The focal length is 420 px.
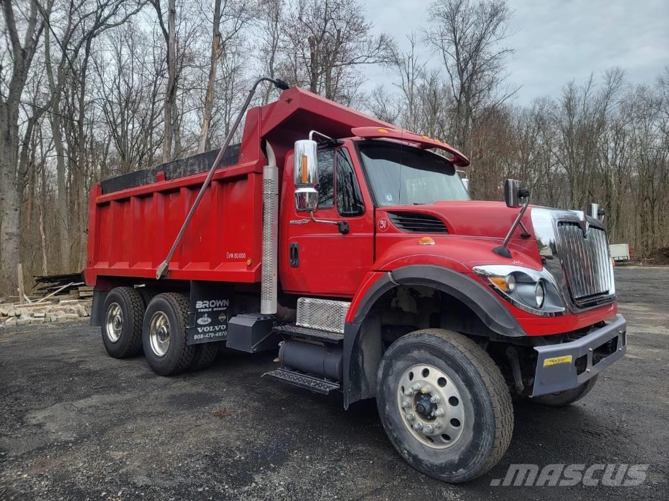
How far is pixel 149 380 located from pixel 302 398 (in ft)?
6.81

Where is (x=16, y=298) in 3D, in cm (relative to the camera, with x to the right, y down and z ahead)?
(-906, 137, 1209)

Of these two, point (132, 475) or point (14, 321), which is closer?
point (132, 475)

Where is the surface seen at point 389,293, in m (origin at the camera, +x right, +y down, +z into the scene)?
(0.45, 0.35, 3.46)

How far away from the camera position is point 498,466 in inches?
122

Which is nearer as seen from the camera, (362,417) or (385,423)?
(385,423)

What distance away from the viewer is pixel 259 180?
4.48 meters

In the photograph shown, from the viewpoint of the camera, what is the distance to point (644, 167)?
30.1 m

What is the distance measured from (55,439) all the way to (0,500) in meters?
0.91

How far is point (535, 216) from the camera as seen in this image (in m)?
3.07

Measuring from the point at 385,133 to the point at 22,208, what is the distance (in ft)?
81.2

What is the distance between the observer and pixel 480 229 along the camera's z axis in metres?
3.19

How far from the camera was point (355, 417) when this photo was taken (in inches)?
159

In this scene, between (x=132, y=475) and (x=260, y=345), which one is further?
(x=260, y=345)

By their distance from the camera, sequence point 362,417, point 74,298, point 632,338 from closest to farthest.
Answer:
point 362,417 → point 632,338 → point 74,298

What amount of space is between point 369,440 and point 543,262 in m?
1.98

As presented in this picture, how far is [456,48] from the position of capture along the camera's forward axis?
65.0 ft

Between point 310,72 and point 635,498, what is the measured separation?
17329mm

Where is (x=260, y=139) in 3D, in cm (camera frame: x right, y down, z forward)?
(-79, -118, 452)

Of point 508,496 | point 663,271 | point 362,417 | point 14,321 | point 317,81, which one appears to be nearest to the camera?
point 508,496

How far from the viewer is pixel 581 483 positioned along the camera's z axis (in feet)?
9.39

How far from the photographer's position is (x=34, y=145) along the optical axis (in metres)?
20.7

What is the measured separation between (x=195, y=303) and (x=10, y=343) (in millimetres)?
4834
